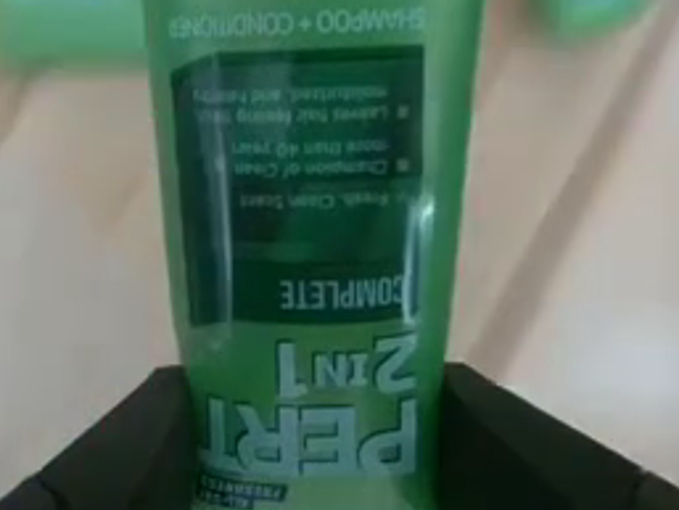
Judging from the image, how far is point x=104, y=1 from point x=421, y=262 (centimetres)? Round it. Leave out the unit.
19

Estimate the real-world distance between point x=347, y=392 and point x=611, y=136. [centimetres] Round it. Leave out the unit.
27

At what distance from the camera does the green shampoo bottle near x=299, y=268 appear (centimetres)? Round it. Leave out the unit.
9

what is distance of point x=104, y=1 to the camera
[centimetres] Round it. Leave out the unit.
24

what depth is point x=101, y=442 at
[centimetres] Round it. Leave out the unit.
8

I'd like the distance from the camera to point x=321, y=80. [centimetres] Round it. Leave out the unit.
8

